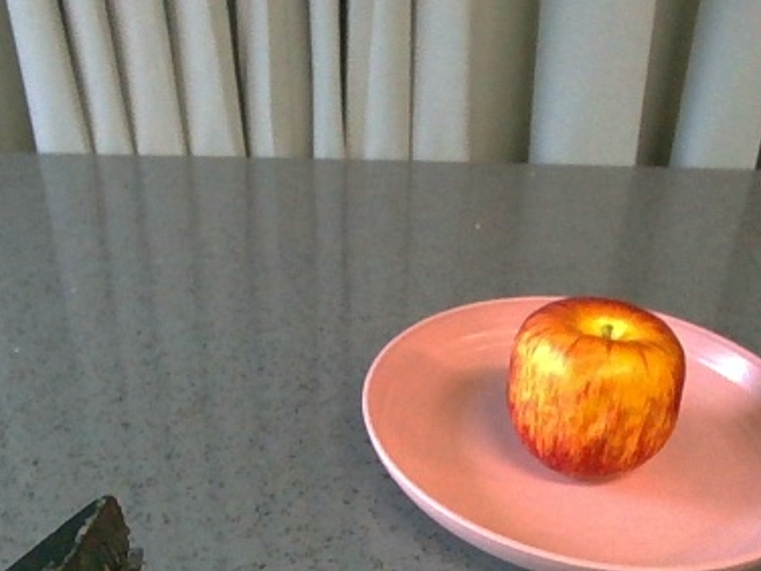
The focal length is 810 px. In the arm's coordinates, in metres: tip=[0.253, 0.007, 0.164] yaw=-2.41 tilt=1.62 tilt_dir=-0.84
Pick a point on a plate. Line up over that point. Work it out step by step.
Plate: at (719, 503)
Going straight down, the gripper lands: below the image
Error right in the image ≈ 0.133 m
Error up in the image ≈ 0.175 m
Image right, in the arm's axes = (cos(yaw), sin(yaw)) = (cos(-2.41), sin(-2.41)) = (-0.744, -0.668)
Image up, in the arm's axes = (-sin(yaw), cos(yaw)) = (0.668, -0.744)
Move = error right × image right + error up × image up = 0.133 × (-0.744, -0.668) + 0.175 × (0.668, -0.744) = (0.018, -0.219) m
Goal = tip + move = (0.253, 0.007) + (0.018, -0.219) = (0.271, -0.212) m
Length of the move = √(0.018² + (-0.219)²) = 0.220 m
Lined up already (within 0.02 m)? 0.220 ≥ 0.02, so no
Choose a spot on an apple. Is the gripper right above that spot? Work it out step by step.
Apple: at (598, 365)
Going straight down, the gripper lands: below the image
Error right in the image ≈ 0.076 m
Error up in the image ≈ 0.182 m
Image right, in the arm's axes = (cos(yaw), sin(yaw)) = (cos(-2.41), sin(-2.41)) = (-0.744, -0.668)
Image up, in the arm's axes = (-sin(yaw), cos(yaw)) = (0.668, -0.744)
Move = error right × image right + error up × image up = 0.076 × (-0.744, -0.668) + 0.182 × (0.668, -0.744) = (0.065, -0.186) m
Goal = tip + move = (0.253, 0.007) + (0.065, -0.186) = (0.318, -0.179) m
Length of the move = √(0.065² + (-0.186)²) = 0.197 m
Lined up (within 0.02 m)? 0.197 ≥ 0.02, so no
